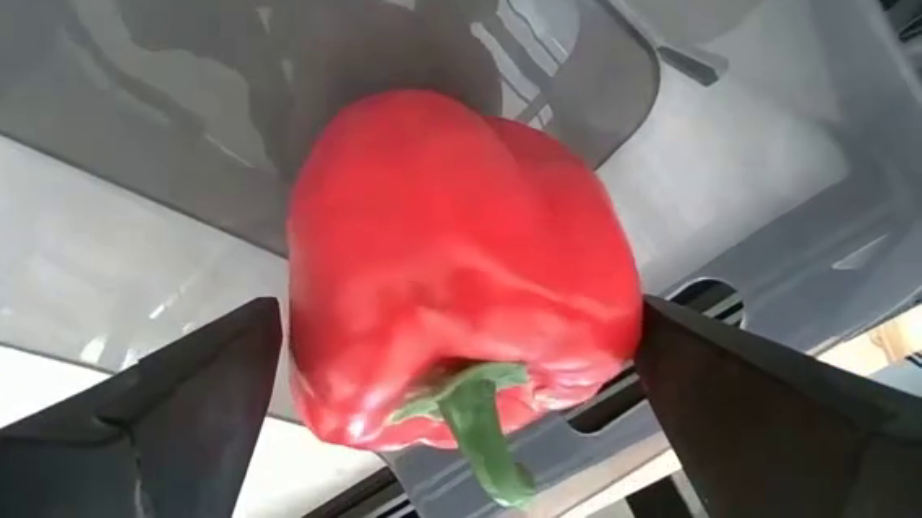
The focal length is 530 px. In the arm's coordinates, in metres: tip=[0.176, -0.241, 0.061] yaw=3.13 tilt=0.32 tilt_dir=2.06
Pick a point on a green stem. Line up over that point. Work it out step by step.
Green stem: at (476, 431)
Where the gripper would land: (456, 317)
Offset right in the image ≈ -0.001 m
Offset up in the image ≈ -0.007 m
Image right, in the arm's axes = (cos(yaw), sin(yaw)) = (cos(3.13), sin(3.13)) = (-1.000, 0.012)
Image up, in the arm's axes = (-sin(yaw), cos(yaw)) = (-0.012, -1.000)
Move = offset right × image right + offset up × image up = -0.001 × (-1.000, 0.012) + (-0.007) × (-0.012, -1.000) = (0.001, 0.007) m
Target = tip + move = (0.176, -0.241) + (0.001, 0.007) = (0.177, -0.234) m
Length of the move = √(0.001² + 0.007²) = 0.007 m
Lined up to begin with (within 0.02 m)? 0.007 < 0.02, so yes
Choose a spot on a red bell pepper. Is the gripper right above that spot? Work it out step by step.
Red bell pepper: at (461, 265)
Where the gripper would land: (456, 317)
Offset right in the image ≈ -0.001 m
Offset up in the image ≈ 0.021 m
Image right, in the arm's axes = (cos(yaw), sin(yaw)) = (cos(3.13), sin(3.13)) = (-1.000, 0.012)
Image up, in the arm's axes = (-sin(yaw), cos(yaw)) = (-0.012, -1.000)
Move = offset right × image right + offset up × image up = -0.001 × (-1.000, 0.012) + 0.021 × (-0.012, -1.000) = (0.001, -0.021) m
Target = tip + move = (0.176, -0.241) + (0.001, -0.021) = (0.177, -0.262) m
Length of the move = √(0.001² + (-0.021)²) = 0.021 m
Lined up (within 0.02 m)? 0.021 ≥ 0.02, so no
